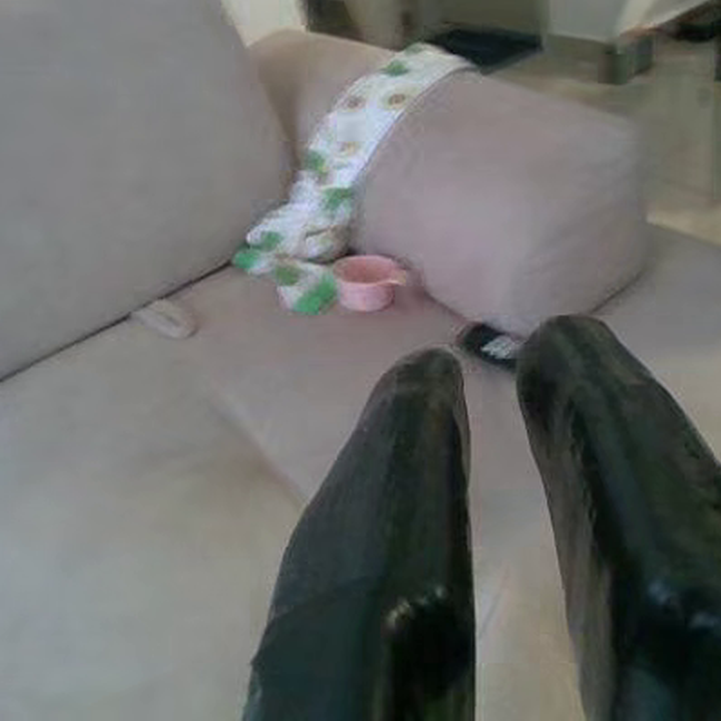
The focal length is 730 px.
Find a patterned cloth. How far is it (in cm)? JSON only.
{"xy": [305, 232], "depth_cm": 94.1}
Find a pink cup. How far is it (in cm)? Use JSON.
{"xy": [370, 278], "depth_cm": 87.4}
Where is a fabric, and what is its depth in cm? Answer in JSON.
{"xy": [67, 149], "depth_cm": 86.0}
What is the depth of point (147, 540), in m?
0.651
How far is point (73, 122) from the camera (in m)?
0.861
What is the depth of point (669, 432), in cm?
6.9
